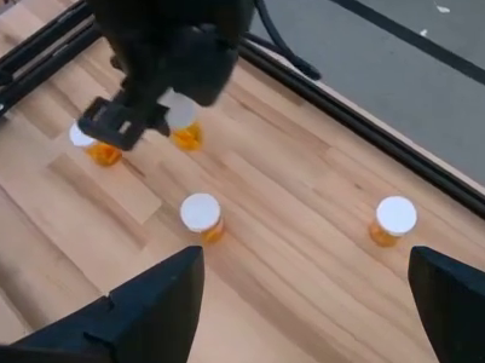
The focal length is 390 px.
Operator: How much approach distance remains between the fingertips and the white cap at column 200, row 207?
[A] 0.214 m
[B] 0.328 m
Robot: B
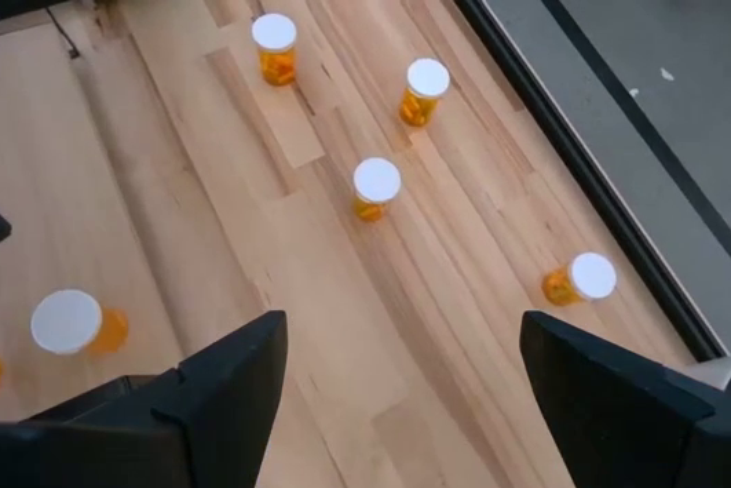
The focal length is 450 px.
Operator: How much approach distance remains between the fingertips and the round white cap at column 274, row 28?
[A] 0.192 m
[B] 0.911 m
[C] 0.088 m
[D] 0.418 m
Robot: D
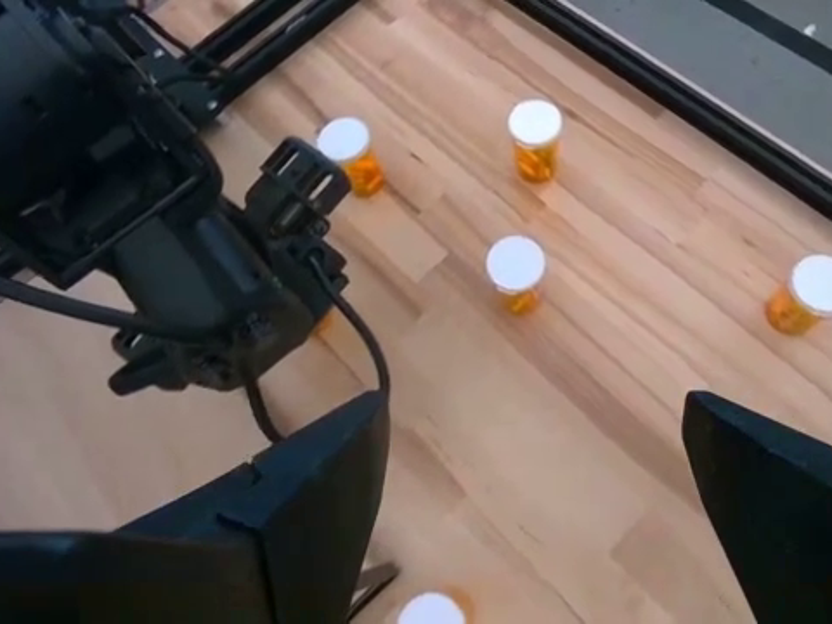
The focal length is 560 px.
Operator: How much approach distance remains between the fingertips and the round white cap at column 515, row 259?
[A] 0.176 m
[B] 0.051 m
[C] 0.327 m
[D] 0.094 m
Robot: C
